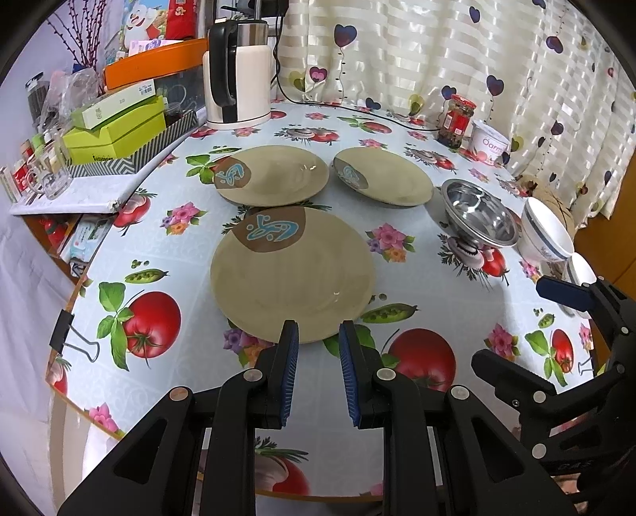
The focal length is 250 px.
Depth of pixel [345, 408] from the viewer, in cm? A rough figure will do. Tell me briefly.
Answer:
It's roughly 16 centimetres from the lens.
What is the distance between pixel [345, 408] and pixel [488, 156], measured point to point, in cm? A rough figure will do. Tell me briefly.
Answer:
I get 63 centimetres.
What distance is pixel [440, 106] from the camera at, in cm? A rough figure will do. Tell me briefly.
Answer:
The depth is 50 centimetres.
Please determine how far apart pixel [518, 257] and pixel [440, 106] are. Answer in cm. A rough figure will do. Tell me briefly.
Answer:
Roughly 48 centimetres in a straight line.
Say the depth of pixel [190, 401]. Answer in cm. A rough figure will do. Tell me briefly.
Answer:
Close to 6 centimetres.
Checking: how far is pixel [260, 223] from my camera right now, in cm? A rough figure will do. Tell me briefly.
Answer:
Pixel [260, 223] sits about 25 centimetres away.
